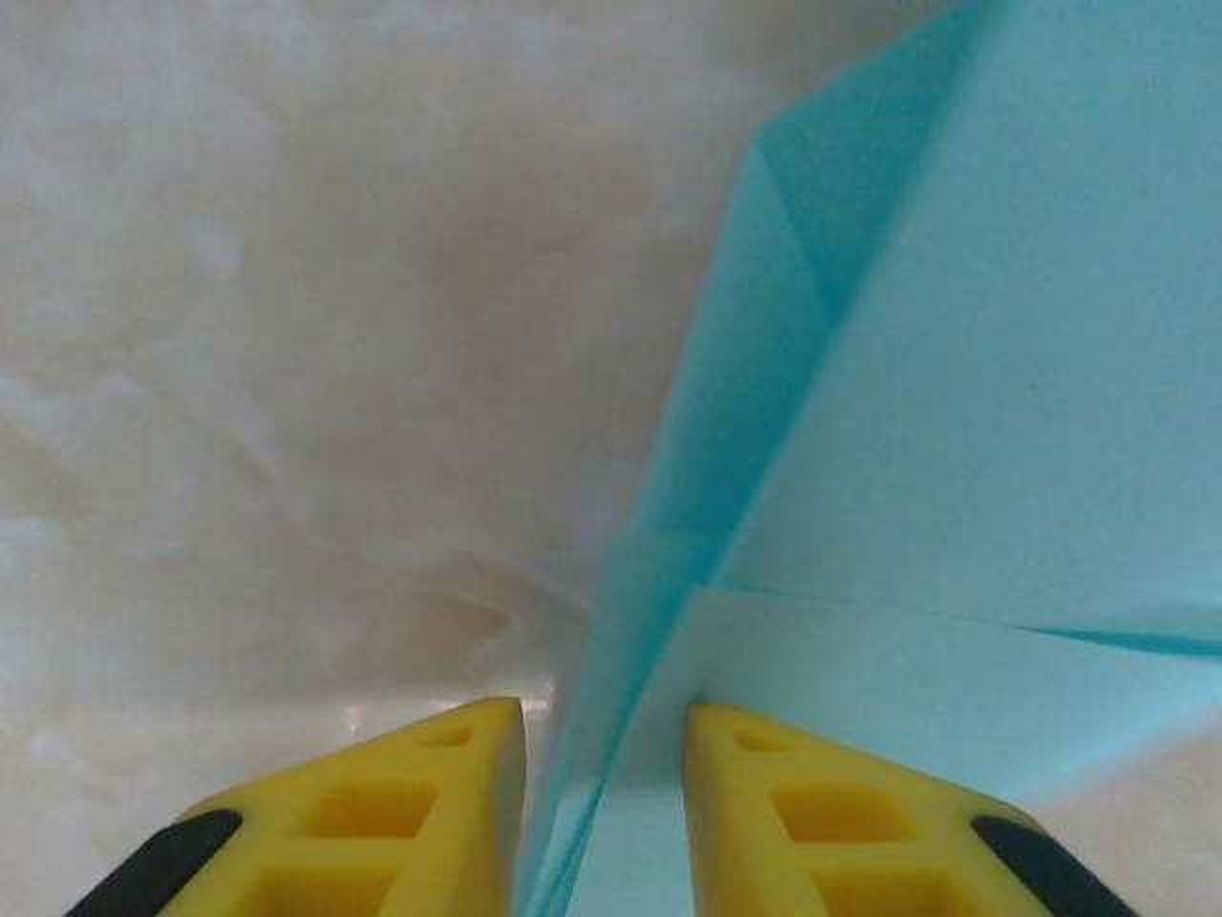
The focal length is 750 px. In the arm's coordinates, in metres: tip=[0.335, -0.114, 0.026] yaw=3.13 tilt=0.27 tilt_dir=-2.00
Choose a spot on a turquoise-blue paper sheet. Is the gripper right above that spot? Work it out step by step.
Turquoise-blue paper sheet: at (923, 539)
Spot straight below the gripper: (594, 686)
Gap right in the picture ≈ 0.047 m
Gap up in the picture ≈ 0.022 m
Picture right, in the arm's axes = (cos(yaw), sin(yaw)) = (cos(3.13), sin(3.13)) = (-1.000, 0.012)
Picture up, in the arm's axes = (-sin(yaw), cos(yaw)) = (-0.012, -1.000)
Move = gap right * picture right + gap up * picture up = 0.047 * (-1.000, 0.012) + 0.022 * (-0.012, -1.000) = (-0.047, -0.021) m
Target = tip + move = (0.335, -0.114) + (-0.047, -0.021) = (0.288, -0.135) m
Length of the move = sqrt((-0.047)^2 + (-0.021)^2) = 0.051 m
Lined up (within 0.02 m)? 0.051 >= 0.02, so no
